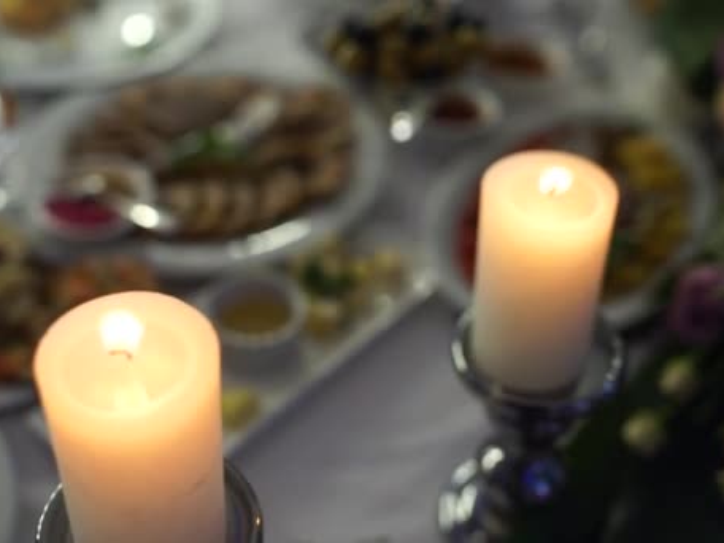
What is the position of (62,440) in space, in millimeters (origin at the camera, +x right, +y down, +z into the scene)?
(-130, 74, 470)

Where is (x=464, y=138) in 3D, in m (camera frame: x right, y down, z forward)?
(0.11, -0.15, 1.22)

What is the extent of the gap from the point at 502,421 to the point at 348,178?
49 cm

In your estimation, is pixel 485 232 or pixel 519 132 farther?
pixel 519 132

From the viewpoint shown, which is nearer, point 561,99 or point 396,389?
point 396,389

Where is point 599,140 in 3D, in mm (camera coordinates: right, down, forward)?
(266, -147, 1233)

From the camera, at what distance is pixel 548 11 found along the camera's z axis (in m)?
1.47

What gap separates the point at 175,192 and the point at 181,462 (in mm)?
697

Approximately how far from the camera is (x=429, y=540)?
0.85 m

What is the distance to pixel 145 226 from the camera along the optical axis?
1.10 metres

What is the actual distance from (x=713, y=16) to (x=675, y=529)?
1.95 ft

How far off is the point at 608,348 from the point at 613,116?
60cm

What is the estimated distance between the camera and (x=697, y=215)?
3.70ft

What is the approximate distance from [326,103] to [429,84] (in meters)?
0.12

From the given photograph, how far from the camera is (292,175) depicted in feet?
3.86

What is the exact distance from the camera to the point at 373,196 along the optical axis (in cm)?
115

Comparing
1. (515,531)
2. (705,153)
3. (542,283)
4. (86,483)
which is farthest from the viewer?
(705,153)

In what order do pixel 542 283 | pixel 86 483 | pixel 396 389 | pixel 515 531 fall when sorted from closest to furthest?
1. pixel 86 483
2. pixel 542 283
3. pixel 515 531
4. pixel 396 389

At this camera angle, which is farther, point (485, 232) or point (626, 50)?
point (626, 50)

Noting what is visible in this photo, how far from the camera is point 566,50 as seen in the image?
140 centimetres

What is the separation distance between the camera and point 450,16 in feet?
4.17

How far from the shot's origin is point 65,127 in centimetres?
124

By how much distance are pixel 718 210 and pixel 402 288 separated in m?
0.34
